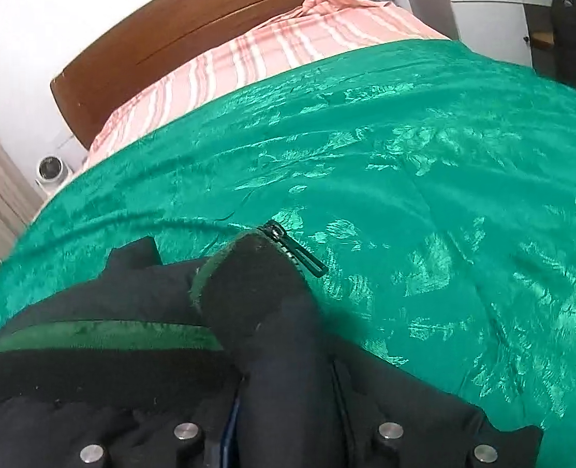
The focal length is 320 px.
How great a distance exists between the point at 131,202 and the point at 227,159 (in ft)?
0.634

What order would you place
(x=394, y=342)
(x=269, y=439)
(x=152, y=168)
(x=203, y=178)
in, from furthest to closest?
(x=152, y=168) > (x=203, y=178) > (x=394, y=342) > (x=269, y=439)

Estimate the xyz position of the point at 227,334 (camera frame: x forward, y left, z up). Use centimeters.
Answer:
(10.6, 2.1, -3.4)

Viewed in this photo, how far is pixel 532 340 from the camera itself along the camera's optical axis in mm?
124

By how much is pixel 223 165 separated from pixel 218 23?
1552 millimetres

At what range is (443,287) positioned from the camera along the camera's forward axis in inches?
6.69

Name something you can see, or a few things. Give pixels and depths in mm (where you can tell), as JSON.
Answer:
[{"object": "bed cover", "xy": [491, 244], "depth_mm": 177}, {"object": "jacket", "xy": [78, 414]}, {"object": "white cabinet", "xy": [487, 5]}]

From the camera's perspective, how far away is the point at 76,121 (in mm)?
1748

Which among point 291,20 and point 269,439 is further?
point 291,20

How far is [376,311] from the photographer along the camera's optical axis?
6.89 inches

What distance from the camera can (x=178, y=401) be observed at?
0.374 feet

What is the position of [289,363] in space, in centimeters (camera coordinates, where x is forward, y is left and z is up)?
(9.5, 0.0, -4.0)

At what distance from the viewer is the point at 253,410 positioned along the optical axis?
0.081 metres

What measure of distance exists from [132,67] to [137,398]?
2.038m

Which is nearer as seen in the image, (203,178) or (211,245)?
(211,245)

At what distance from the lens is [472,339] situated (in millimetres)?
140

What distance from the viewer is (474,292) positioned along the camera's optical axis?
0.159 meters

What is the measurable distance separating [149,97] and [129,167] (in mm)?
902
